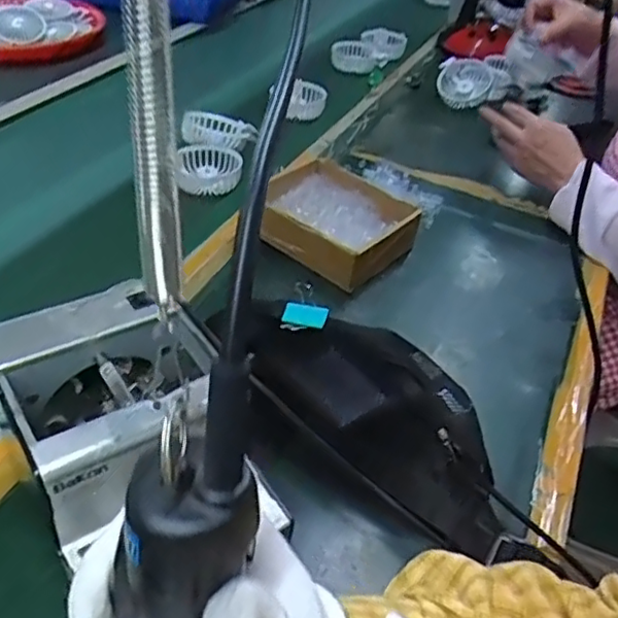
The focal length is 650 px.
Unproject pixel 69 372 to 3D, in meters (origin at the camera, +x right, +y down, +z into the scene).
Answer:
(-0.150, 0.040, 0.406)

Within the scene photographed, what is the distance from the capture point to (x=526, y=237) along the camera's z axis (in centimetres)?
78.3

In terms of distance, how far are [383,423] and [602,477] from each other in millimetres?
1085

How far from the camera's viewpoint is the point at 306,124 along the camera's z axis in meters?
0.892

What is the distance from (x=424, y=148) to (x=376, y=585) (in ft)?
2.182

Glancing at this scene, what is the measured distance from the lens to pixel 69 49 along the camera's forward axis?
3.274 ft

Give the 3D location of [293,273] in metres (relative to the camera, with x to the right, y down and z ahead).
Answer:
(-0.017, -0.038, 0.687)

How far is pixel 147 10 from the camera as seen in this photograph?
3.492ft

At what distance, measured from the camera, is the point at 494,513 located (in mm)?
489

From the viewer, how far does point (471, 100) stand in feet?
2.954

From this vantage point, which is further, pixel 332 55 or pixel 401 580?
pixel 332 55

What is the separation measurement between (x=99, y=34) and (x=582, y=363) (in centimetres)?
88.7

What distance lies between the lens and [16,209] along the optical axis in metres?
0.713

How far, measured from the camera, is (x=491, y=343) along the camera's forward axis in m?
0.650

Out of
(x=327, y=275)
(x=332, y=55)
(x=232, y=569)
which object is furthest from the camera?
(x=332, y=55)

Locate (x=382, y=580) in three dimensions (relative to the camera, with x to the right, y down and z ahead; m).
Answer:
(0.052, 0.192, 0.460)

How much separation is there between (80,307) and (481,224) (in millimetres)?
535

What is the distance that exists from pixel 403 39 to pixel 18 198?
2.043 feet

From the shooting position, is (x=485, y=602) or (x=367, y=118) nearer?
(x=485, y=602)

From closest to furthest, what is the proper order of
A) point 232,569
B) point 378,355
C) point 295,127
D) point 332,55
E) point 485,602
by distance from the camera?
point 232,569 → point 485,602 → point 378,355 → point 295,127 → point 332,55

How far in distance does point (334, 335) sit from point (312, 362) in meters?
0.039

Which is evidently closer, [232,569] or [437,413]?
[232,569]

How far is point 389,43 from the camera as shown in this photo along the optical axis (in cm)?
99.9
